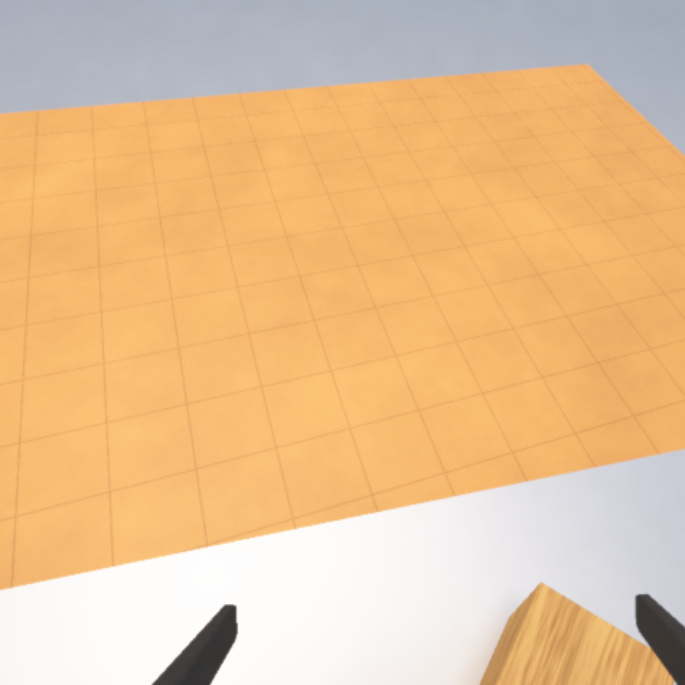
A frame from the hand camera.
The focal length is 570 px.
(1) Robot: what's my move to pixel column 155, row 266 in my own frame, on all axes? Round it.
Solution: 17 centimeters to the left; 11 centimeters up; 21 centimeters forward
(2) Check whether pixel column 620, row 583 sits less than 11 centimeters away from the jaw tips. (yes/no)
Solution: No
